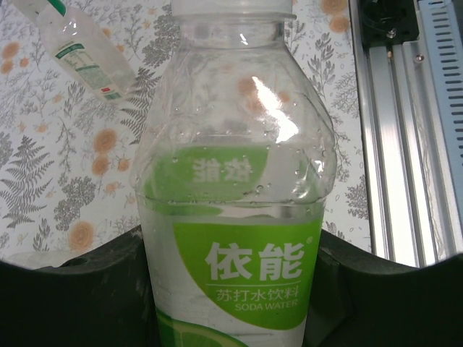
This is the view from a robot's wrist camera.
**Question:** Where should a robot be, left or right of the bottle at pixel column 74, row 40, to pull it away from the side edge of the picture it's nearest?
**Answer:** Right.

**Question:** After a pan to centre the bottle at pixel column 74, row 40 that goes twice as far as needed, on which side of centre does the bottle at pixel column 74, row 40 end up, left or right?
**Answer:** Right.

